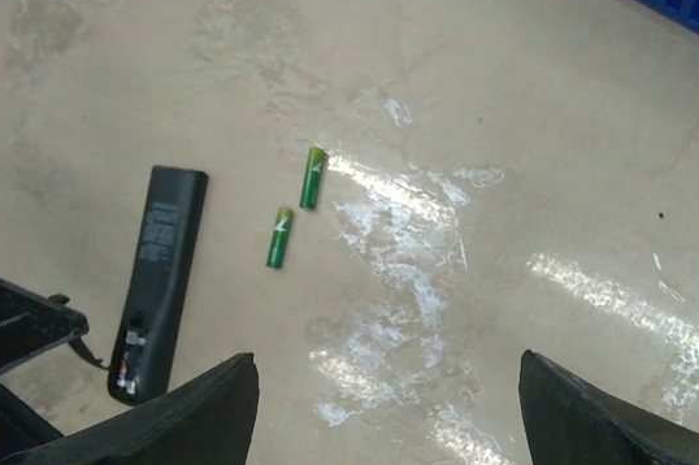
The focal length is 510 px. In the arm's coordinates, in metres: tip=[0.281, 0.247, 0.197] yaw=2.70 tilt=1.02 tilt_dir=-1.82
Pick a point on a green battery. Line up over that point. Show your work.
Green battery: pixel (283, 216)
Going straight down, the gripper lands at: (474, 363)
Error right in the image: about -0.129 m
Error up in the image: about 0.103 m
Image right, in the arm's axes = (cos(yaw), sin(yaw)) = (cos(2.70), sin(2.70)) = (-0.904, 0.427)
Image up, in the arm's axes = (-sin(yaw), cos(yaw)) = (-0.427, -0.904)
Move = error right * image right + error up * image up = -0.129 * (-0.904, 0.427) + 0.103 * (-0.427, -0.904) = (0.073, -0.148) m
New position = tip + move = (0.281, 0.247) + (0.073, -0.148) = (0.354, 0.099) m
Distance to move = sqrt(0.073^2 + (-0.148)^2) = 0.165 m
Lined up to begin with (within 0.02 m)? 0.165 >= 0.02, so no
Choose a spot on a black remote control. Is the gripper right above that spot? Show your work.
Black remote control: pixel (148, 333)
Going straight down, the gripper lands at: (474, 363)
Error right in the image: about -0.236 m
Error up in the image: about 0.021 m
Image right, in the arm's axes = (cos(yaw), sin(yaw)) = (cos(2.70), sin(2.70)) = (-0.904, 0.427)
Image up, in the arm's axes = (-sin(yaw), cos(yaw)) = (-0.427, -0.904)
Move = error right * image right + error up * image up = -0.236 * (-0.904, 0.427) + 0.021 * (-0.427, -0.904) = (0.204, -0.120) m
New position = tip + move = (0.281, 0.247) + (0.204, -0.120) = (0.485, 0.127) m
Distance to move = sqrt(0.204^2 + (-0.120)^2) = 0.237 m
Lined up (within 0.02 m)? 0.237 >= 0.02, so no
